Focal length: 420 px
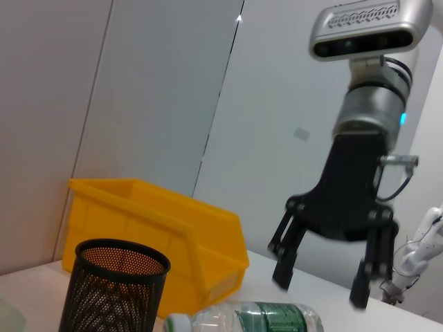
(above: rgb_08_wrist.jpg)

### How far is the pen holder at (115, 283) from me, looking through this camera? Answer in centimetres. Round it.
33 cm

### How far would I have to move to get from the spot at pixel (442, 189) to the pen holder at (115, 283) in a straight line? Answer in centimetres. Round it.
231 cm

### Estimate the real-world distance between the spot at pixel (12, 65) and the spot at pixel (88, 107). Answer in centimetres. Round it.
13 cm

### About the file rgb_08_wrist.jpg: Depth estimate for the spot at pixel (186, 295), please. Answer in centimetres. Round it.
47 cm

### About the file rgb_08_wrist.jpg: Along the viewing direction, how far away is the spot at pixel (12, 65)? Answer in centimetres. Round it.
43 cm

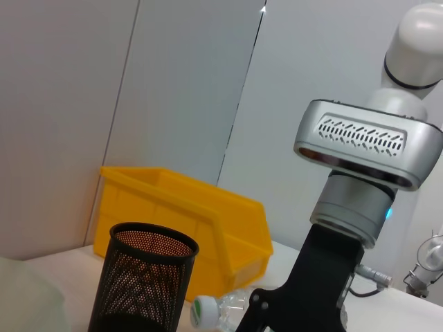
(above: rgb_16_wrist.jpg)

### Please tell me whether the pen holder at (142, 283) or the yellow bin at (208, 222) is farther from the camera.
the yellow bin

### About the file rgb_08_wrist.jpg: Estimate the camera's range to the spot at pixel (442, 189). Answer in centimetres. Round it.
226 cm

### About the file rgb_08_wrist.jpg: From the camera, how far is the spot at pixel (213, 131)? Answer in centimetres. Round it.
93 cm

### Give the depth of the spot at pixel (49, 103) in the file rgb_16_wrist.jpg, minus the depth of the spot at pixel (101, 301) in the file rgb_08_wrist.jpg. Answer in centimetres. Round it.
14 cm

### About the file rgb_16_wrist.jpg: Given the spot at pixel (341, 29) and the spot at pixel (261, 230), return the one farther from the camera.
the spot at pixel (341, 29)

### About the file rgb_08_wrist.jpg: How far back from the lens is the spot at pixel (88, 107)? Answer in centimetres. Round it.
55 cm

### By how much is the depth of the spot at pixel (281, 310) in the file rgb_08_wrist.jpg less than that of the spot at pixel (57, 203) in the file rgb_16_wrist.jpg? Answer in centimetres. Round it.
7 cm

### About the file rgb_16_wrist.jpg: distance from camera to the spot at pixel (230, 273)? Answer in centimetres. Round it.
47 cm

